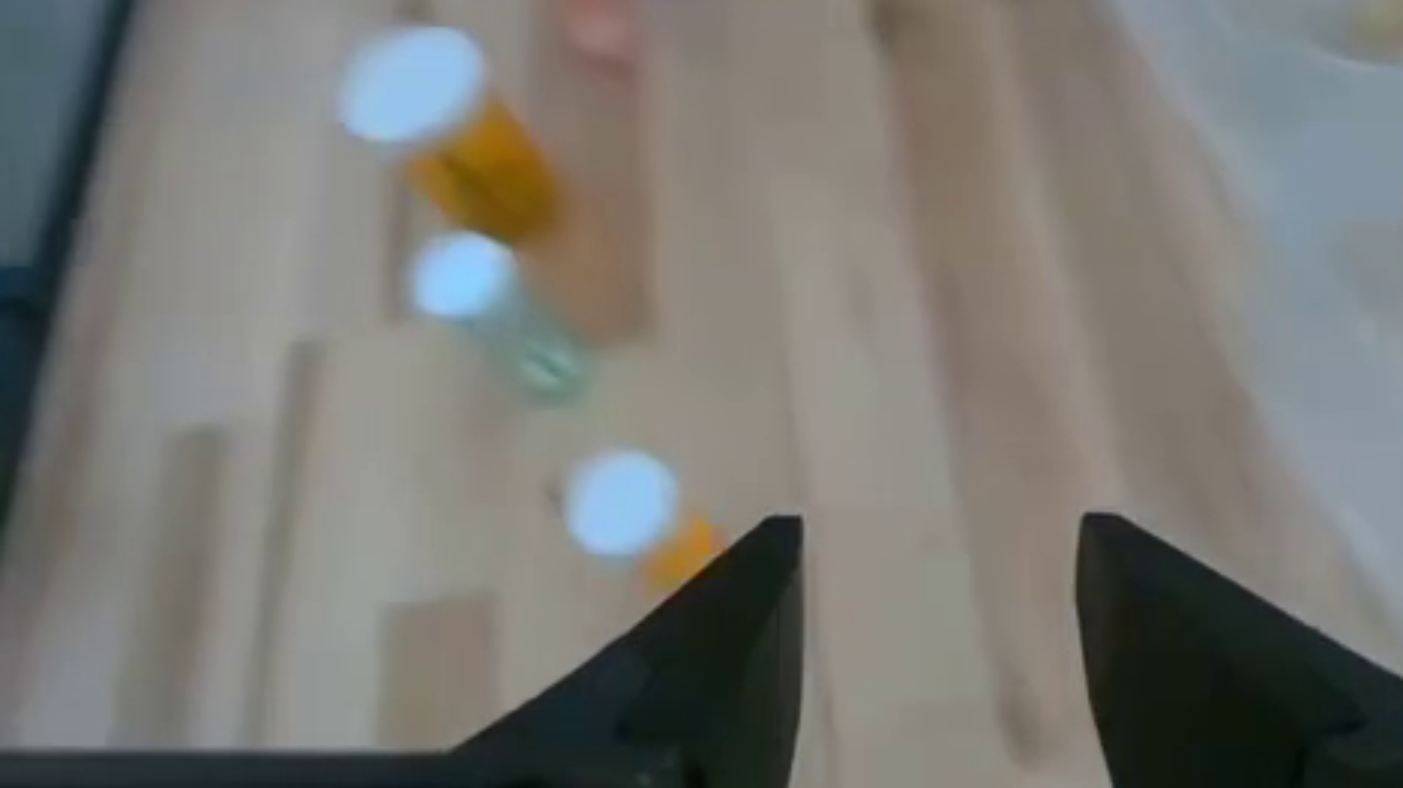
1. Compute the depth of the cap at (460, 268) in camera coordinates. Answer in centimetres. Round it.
About 27 centimetres.
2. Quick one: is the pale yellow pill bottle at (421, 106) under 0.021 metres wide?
No.
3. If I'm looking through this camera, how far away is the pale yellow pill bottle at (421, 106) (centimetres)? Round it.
About 29 centimetres.
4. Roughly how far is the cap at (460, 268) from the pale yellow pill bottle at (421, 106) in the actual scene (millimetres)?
About 61 millimetres.
